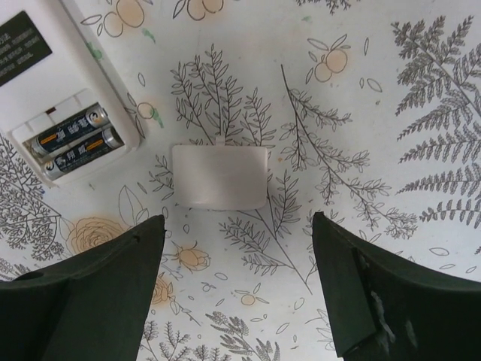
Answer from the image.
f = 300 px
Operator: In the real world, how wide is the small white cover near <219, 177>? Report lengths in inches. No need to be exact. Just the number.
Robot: 2
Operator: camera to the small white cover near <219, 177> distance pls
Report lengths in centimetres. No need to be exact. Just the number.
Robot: 16
